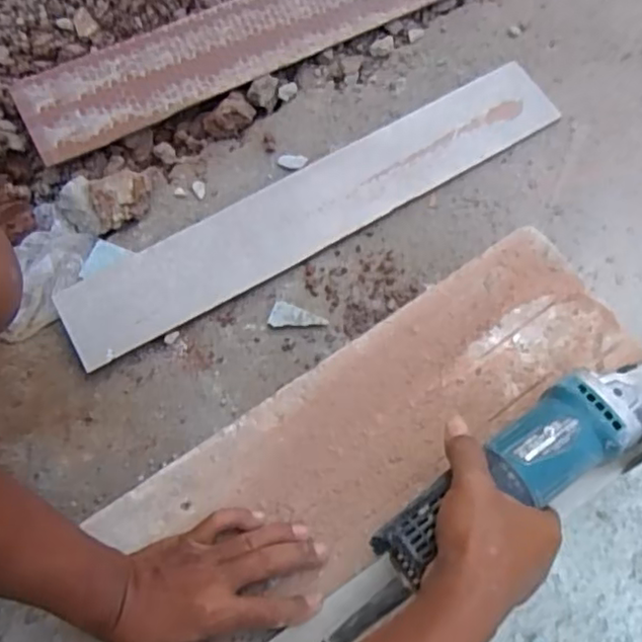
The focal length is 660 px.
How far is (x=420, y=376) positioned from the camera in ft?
1.866

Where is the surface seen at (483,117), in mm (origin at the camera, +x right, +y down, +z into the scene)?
(188, -236, 766)

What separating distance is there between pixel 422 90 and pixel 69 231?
44.5 cm

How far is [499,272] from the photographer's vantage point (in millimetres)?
599

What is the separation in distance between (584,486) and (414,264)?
287mm

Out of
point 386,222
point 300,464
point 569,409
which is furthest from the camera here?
point 386,222

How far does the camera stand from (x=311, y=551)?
510mm

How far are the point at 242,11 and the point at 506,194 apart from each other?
0.374 m

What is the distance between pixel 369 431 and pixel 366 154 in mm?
339

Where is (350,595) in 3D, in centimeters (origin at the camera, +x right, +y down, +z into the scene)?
(2.2, 20.4, 50.5)

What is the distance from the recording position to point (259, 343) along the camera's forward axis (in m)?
0.686

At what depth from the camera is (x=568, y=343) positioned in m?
0.580

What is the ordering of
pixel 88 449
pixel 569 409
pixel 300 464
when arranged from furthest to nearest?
pixel 88 449, pixel 300 464, pixel 569 409

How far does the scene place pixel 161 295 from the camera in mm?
680

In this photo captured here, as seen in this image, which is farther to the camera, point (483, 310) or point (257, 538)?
point (483, 310)

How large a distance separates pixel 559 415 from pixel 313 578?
219 millimetres

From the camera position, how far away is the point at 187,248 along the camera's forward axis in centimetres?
70.0

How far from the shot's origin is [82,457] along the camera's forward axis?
651mm

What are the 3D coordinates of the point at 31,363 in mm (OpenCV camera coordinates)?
(-303, 44, 681)

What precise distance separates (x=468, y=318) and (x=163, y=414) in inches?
12.20

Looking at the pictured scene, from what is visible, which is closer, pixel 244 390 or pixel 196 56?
pixel 244 390

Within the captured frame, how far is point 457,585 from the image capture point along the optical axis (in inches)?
15.30

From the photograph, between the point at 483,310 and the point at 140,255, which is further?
the point at 140,255
